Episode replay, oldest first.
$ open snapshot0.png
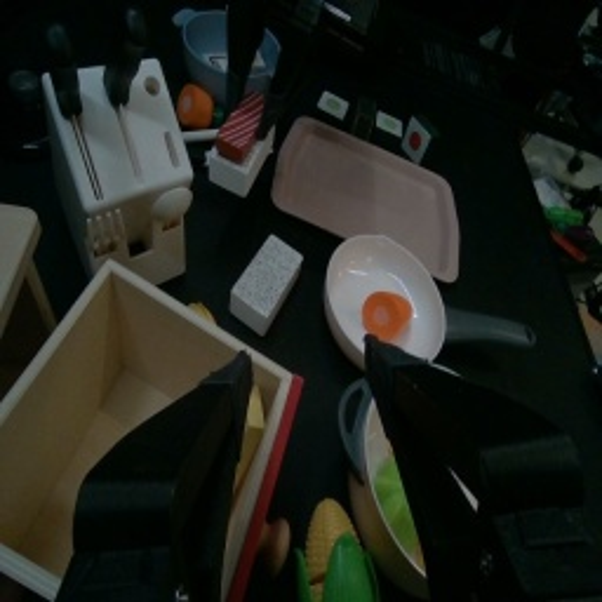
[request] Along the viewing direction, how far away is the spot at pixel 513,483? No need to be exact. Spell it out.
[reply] seven centimetres
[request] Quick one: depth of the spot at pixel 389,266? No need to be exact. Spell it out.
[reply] thirty-nine centimetres
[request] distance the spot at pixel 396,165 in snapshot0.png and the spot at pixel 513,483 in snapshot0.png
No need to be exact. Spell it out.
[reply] fifty centimetres
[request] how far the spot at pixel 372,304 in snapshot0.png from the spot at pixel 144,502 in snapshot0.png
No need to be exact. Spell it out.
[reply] thirty centimetres
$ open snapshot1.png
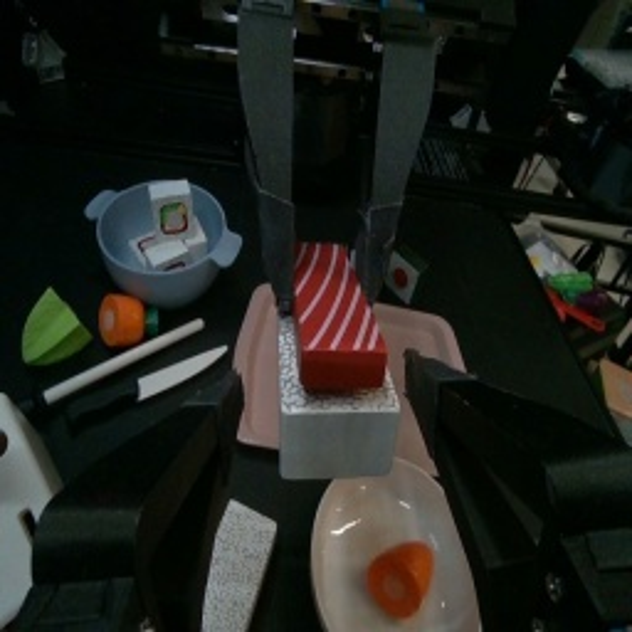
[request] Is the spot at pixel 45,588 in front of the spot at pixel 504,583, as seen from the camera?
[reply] yes
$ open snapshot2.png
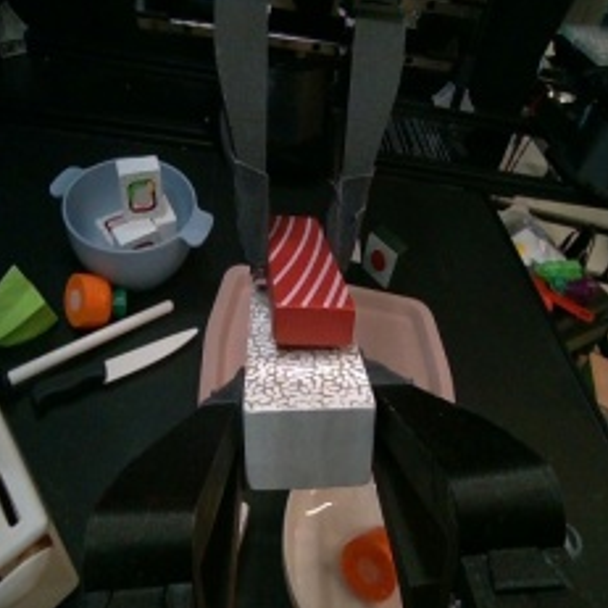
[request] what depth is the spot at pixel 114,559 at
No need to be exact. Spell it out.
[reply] seven centimetres
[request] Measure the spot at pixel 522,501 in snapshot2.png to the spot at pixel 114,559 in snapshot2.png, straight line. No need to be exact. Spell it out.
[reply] seven centimetres
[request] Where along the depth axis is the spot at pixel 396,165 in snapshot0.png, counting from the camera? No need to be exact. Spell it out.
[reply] fifty-three centimetres
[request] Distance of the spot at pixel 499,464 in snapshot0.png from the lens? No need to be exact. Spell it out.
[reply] seven centimetres
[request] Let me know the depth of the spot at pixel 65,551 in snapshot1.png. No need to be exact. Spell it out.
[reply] seven centimetres
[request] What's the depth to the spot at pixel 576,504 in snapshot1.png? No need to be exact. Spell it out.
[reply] seven centimetres
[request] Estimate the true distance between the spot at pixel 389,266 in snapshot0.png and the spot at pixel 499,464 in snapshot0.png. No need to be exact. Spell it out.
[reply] thirty-three centimetres
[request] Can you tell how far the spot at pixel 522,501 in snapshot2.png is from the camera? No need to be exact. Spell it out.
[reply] seven centimetres
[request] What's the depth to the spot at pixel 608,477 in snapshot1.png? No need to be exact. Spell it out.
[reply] seven centimetres
